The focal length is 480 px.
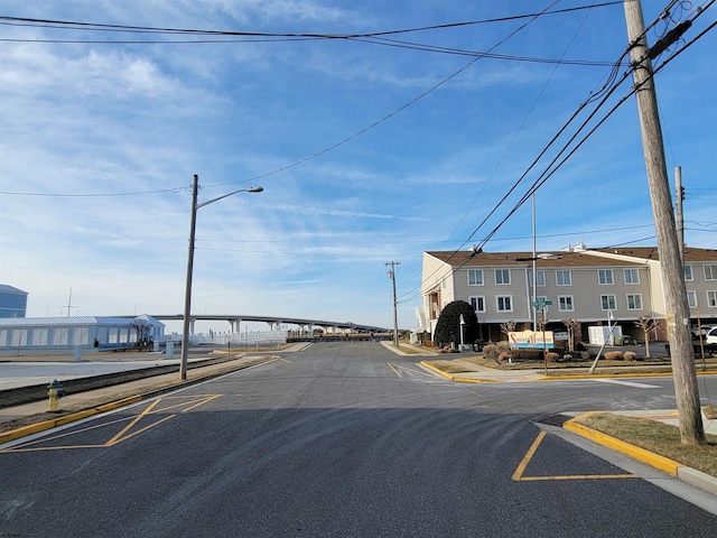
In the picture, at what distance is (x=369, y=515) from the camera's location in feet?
15.7

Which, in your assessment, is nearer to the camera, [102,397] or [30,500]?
[30,500]

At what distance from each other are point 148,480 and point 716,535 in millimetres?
6114

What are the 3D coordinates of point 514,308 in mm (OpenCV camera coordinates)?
(14569, 3708, 44406)

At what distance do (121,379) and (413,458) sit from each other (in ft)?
52.1

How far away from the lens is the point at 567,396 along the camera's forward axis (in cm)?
1396

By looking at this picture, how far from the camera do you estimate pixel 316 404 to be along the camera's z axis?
1216 centimetres

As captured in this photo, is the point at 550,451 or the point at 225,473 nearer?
the point at 225,473

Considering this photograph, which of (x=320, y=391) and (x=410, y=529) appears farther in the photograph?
(x=320, y=391)

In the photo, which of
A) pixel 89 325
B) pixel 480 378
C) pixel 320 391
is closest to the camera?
pixel 320 391

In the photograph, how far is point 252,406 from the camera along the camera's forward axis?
11.9 metres

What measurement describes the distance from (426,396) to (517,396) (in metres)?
2.72

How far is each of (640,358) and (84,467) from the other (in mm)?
26884

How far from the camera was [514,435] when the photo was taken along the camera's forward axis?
338 inches

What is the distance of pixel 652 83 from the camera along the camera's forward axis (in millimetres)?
7906

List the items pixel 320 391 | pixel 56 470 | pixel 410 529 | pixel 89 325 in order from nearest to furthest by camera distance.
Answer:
1. pixel 410 529
2. pixel 56 470
3. pixel 320 391
4. pixel 89 325

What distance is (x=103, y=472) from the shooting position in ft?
20.9

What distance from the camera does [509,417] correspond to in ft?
34.3

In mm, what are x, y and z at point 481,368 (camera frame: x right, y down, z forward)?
(6129, 4953, 23797)

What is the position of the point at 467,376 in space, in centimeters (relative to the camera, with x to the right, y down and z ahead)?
(458, 449, 1998)

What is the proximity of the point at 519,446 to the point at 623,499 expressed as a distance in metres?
2.49

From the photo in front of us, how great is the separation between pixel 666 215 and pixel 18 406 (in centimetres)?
1496

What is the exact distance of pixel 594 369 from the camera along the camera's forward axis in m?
20.6
